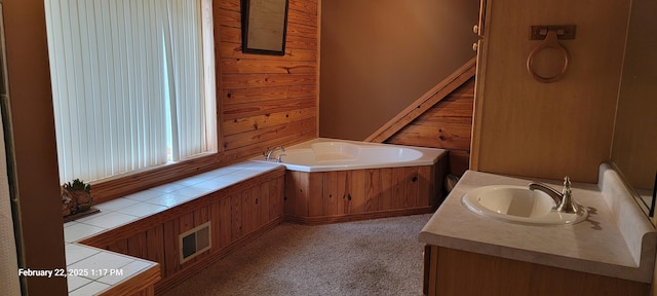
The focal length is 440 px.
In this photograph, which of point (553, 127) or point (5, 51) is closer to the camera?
point (5, 51)

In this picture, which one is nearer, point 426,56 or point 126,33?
point 126,33

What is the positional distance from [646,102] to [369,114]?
3.17 meters

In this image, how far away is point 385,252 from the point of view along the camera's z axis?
3.01 m

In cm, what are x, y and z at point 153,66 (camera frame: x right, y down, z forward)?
(-113, -52, 284)

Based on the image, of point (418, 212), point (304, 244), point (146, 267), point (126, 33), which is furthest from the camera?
point (418, 212)

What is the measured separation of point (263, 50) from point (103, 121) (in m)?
1.68

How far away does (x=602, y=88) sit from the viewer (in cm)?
197

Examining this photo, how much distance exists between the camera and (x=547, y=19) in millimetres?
2025

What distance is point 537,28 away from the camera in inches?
80.2

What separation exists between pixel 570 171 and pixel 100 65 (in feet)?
8.23

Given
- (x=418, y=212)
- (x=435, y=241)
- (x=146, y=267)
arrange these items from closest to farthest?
(x=435, y=241), (x=146, y=267), (x=418, y=212)

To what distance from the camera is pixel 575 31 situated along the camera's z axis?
198cm

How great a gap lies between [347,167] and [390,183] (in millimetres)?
422

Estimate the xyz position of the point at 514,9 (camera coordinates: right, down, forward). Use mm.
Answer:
(877, -650, 2076)

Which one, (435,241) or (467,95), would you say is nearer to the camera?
(435,241)

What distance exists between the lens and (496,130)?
2.17m

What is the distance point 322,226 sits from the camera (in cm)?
353

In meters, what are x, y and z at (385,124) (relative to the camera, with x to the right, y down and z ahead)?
(0.60, -0.24, 4.61)

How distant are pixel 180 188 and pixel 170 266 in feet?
1.75

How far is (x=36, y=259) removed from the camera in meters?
0.82

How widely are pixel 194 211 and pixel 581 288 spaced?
2.04m

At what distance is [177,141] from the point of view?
3082 mm
